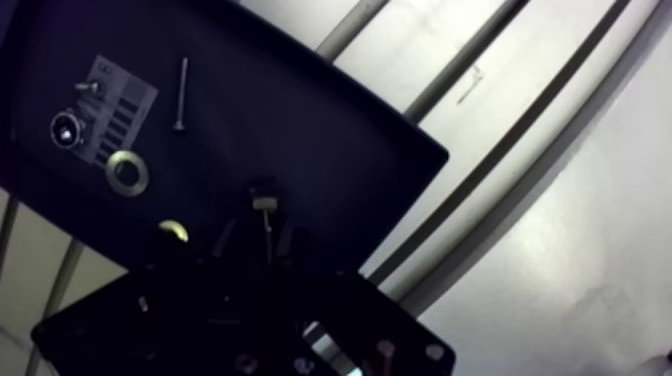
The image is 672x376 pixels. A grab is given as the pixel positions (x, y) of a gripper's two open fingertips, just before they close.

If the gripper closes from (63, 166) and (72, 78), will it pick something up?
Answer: Yes

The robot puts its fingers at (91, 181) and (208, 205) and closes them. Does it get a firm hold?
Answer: No

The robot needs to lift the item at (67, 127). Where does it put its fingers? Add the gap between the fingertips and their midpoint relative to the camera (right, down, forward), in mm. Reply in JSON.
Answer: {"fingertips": [[61, 87], [89, 163]], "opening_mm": 40, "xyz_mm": [-122, -34, 150]}

